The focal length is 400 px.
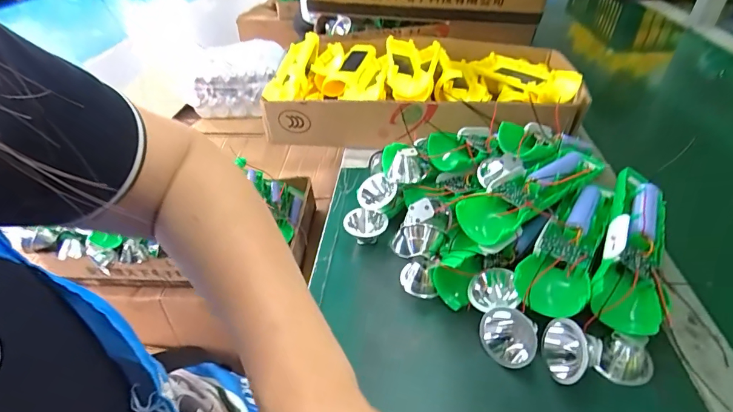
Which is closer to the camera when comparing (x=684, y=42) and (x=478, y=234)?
(x=478, y=234)

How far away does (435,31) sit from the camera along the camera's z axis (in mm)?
723

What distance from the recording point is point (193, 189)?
0.27 m

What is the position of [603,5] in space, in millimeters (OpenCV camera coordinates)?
(723, -610, 1230)

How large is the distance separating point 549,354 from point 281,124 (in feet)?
1.42

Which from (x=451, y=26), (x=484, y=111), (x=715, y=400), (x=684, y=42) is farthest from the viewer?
(x=684, y=42)

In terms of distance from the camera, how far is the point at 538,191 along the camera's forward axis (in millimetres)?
353

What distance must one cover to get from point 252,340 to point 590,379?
241 millimetres

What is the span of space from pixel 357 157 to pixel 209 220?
0.32 m

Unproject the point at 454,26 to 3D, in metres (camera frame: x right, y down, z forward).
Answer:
(0.156, -0.317, 0.712)

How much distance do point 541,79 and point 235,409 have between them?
0.53 meters

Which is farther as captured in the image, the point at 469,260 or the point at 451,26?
the point at 451,26

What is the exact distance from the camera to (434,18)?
69.4cm

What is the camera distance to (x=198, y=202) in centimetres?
26.6

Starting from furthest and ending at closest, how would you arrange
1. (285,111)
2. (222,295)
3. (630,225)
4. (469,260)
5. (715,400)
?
(285,111) > (469,260) > (630,225) > (715,400) > (222,295)

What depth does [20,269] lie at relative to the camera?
176 millimetres

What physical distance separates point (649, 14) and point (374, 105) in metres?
1.06

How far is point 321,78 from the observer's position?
564 millimetres

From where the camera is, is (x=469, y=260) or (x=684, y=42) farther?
(x=684, y=42)

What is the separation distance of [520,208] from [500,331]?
101mm

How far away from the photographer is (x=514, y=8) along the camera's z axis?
672 mm

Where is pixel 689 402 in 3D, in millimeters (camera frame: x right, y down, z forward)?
(219, 133, 273)

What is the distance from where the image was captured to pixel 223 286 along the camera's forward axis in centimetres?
23.4
